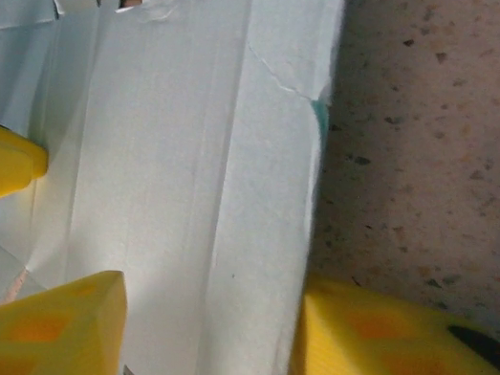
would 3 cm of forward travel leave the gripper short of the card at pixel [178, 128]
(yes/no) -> yes
